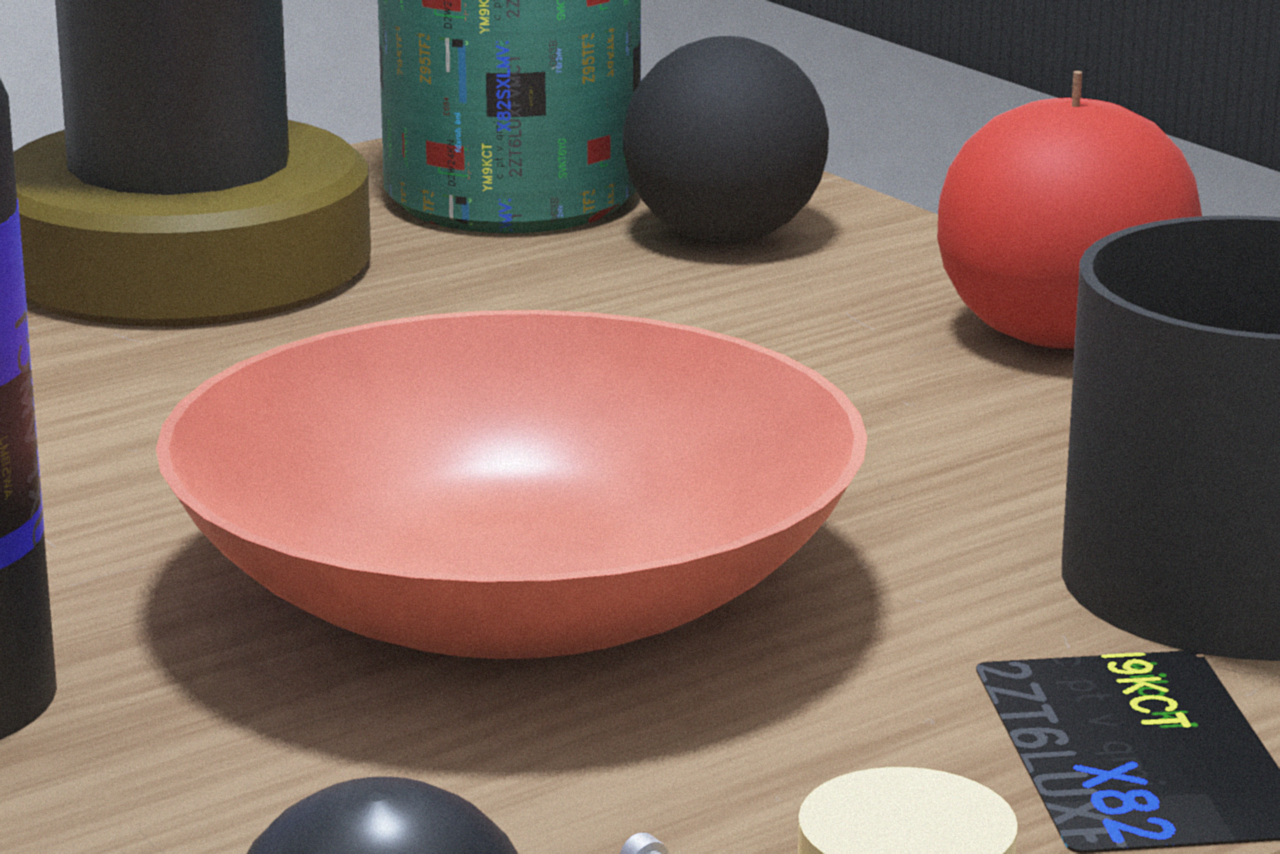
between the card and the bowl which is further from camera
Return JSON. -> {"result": "bowl"}
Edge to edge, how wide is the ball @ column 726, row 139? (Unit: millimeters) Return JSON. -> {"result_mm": 65}
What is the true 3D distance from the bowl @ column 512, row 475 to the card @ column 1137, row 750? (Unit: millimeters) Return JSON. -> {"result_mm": 196}
